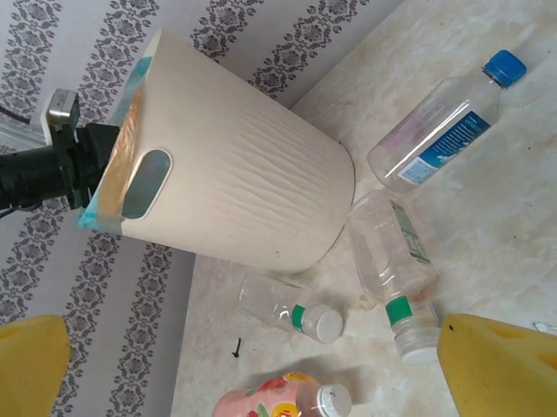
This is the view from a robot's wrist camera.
Looking down the gripper's axis, the fingertips are behind the pink-labelled bottle at 290,395 by 18.4 cm.
The lateral shift required before the jaws line up with the pink-labelled bottle at 290,395 is 4.0 cm to the right.
The gripper's remaining advance to be level with the label at 471,125 is 27.3 cm.
